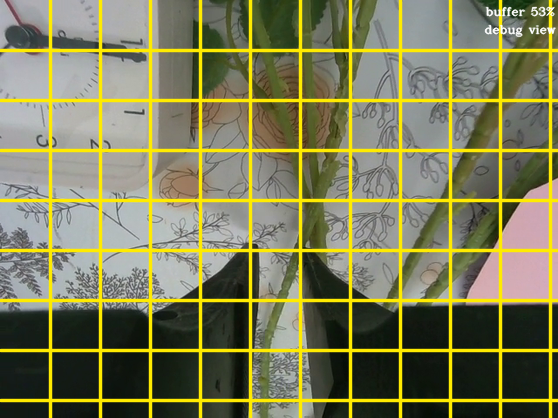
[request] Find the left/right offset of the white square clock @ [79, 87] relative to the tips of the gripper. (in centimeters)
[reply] 6.2 cm left
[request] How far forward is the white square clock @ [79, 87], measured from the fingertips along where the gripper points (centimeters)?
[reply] ~1.3 cm
